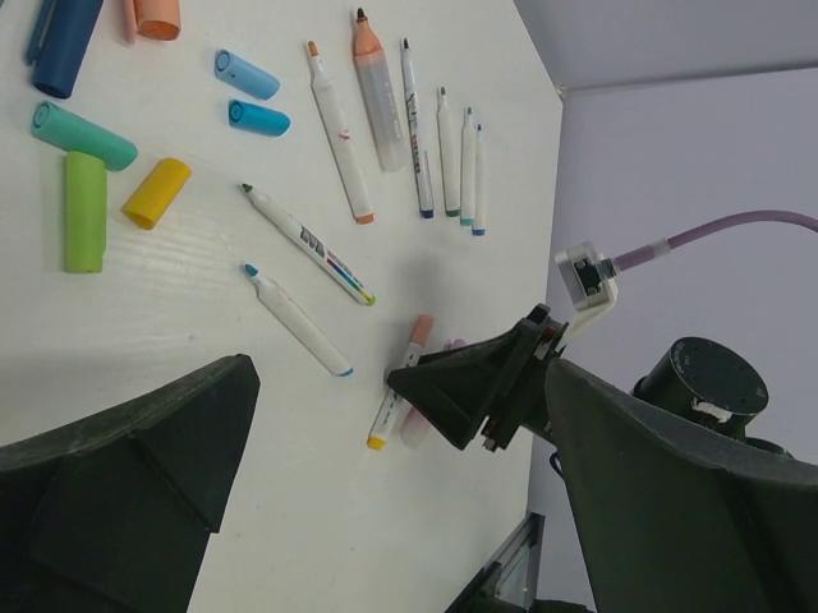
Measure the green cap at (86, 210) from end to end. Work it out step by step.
Actual size: about 4.2 cm
Edge pixels: (86, 155), (86, 272)
Apparent size = 272 - 155 = 117 px
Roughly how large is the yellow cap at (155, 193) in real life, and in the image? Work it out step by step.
Actual size: about 3.2 cm
Edge pixels: (134, 222), (180, 161)
Apparent size = sqrt((180 - 134)^2 + (222 - 161)^2) = 76 px
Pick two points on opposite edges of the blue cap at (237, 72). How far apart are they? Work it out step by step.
Actual size: about 3.1 cm
Edge pixels: (215, 61), (275, 92)
Apparent size = sqrt((275 - 215)^2 + (92 - 61)^2) = 68 px
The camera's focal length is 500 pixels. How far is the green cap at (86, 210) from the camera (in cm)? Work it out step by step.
Distance from the camera = focal length * actual size / apparent size = 500 * 4.2 / 117 = 17.9 cm
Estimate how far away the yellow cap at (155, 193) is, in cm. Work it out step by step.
Distance from the camera = focal length * actual size / apparent size = 500 * 3.2 / 76 = 21.1 cm
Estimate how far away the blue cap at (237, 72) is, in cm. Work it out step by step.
Distance from the camera = focal length * actual size / apparent size = 500 * 3.1 / 68 = 22.8 cm
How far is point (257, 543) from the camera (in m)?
0.278
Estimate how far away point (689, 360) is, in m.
0.286
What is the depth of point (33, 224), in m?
0.169
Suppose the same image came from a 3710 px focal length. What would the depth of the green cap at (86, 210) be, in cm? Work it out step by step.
Distance from the camera = focal length * actual size / apparent size = 3710 * 4.2 / 117 = 133.2 cm
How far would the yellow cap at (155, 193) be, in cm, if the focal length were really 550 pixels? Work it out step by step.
Distance from the camera = focal length * actual size / apparent size = 550 * 3.2 / 76 = 23.2 cm
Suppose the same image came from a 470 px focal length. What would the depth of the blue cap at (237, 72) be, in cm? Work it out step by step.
Distance from the camera = focal length * actual size / apparent size = 470 * 3.1 / 68 = 21.4 cm
